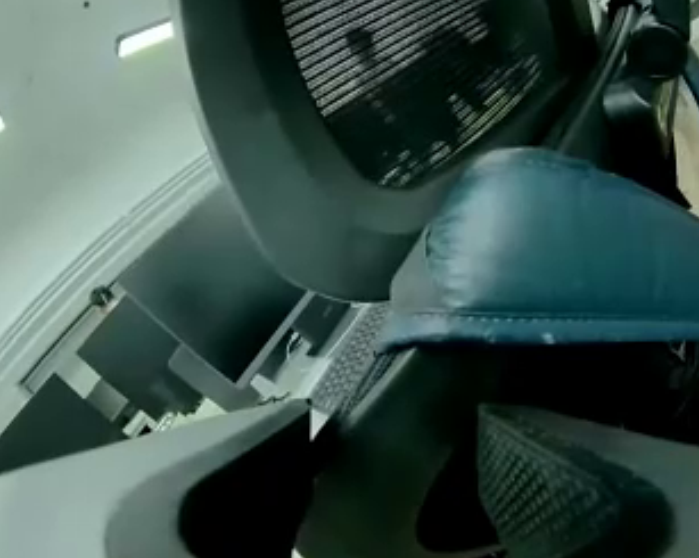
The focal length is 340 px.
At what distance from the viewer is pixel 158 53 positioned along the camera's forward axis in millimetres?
2926

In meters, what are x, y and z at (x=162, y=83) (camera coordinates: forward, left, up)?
(2.985, 1.947, 1.929)

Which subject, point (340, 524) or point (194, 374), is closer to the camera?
point (340, 524)

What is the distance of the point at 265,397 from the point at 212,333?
282 millimetres

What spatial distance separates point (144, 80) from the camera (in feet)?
9.435

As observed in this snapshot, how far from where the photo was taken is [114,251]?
115.07 inches

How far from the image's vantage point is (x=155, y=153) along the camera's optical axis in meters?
3.055

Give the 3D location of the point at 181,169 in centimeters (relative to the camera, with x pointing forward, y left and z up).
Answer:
(320.2, 170.7, 106.0)

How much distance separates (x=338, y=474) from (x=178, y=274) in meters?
0.634

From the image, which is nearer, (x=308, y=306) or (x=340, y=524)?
(x=340, y=524)

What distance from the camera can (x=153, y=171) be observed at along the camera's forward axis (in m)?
3.059

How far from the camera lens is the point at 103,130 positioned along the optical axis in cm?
272.7

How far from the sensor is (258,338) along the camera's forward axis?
0.670m

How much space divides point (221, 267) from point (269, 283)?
0.101 metres

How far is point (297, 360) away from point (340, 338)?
159mm

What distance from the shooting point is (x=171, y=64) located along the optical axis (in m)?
2.999

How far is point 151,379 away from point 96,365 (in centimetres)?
15.5

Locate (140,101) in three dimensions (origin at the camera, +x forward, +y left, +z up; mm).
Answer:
(2879, 2096, 1677)

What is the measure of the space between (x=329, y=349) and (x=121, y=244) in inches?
119.66

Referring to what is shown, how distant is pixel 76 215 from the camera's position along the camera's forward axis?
2.709 metres
